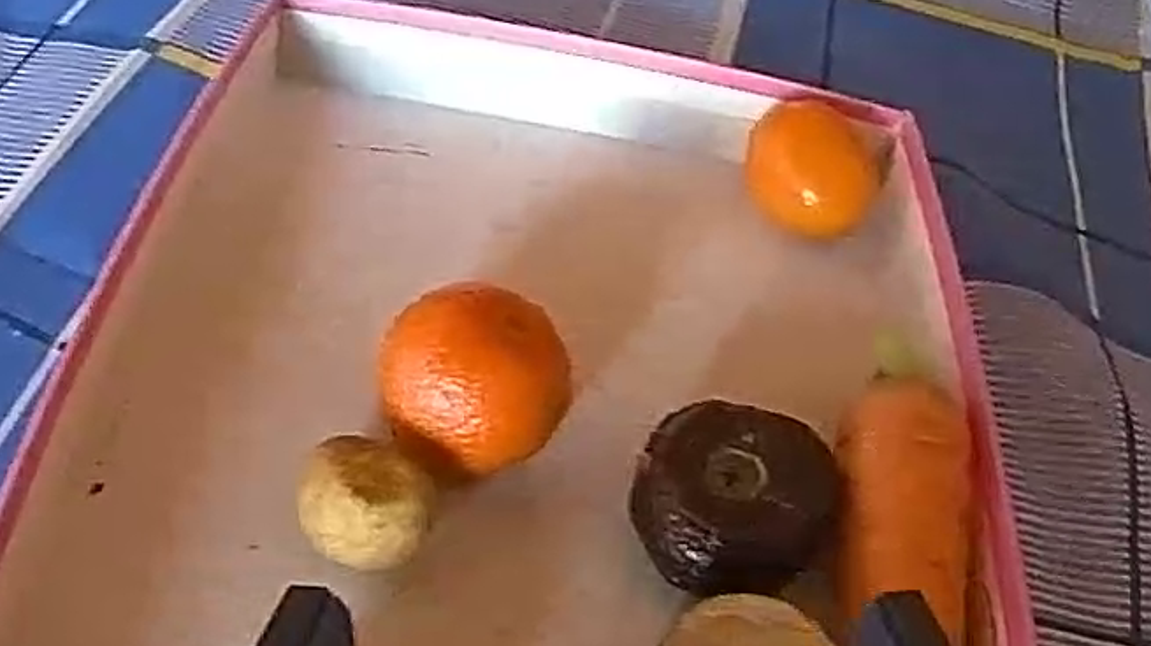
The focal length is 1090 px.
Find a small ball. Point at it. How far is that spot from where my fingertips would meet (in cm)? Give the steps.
Where the fingertips would meet: at (597, 606), depth ≈ 13.1 cm
Small ball: at (364, 501), depth ≈ 19.2 cm
Ahead = object depth − fingertip depth = 19.2 − 13.1 = 6.1 cm
Right of the fingertips ≈ -4.2 cm
Down from the fingertips ≈ -0.3 cm
Total distance = √(ahead² + right² + down²) = √(6.1² + (-4.2)² + (-0.3)²) = 7.4 cm
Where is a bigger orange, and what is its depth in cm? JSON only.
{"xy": [475, 378], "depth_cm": 20.5}
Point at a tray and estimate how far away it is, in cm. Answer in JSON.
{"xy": [942, 311], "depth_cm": 25.1}
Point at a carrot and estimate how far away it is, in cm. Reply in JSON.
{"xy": [907, 506], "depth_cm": 20.9}
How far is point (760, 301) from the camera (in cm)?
27.8
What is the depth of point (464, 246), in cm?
27.4
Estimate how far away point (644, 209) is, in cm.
29.4
